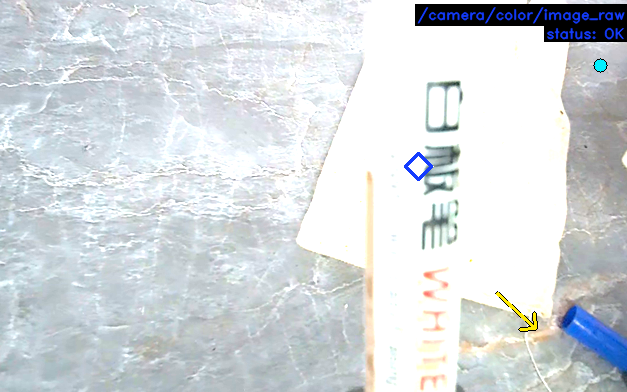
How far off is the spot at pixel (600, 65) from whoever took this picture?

It's 281mm away.

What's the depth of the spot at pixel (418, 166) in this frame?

Around 49mm.

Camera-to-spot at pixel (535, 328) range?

Roughly 203mm.

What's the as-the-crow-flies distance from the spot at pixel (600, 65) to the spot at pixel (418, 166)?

Around 319mm.

